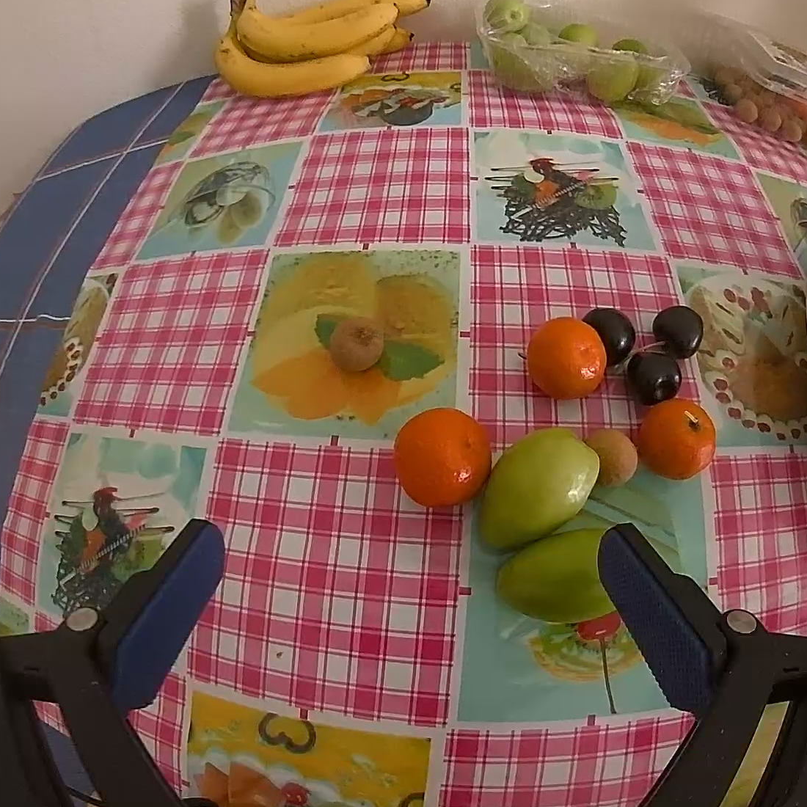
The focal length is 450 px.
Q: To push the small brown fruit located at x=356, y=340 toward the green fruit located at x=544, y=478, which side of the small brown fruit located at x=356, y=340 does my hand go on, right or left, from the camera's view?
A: Left.
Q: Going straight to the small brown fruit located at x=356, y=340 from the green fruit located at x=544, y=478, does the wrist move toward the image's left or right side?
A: Left.
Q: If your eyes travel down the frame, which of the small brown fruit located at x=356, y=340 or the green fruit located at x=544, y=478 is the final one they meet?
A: The green fruit.
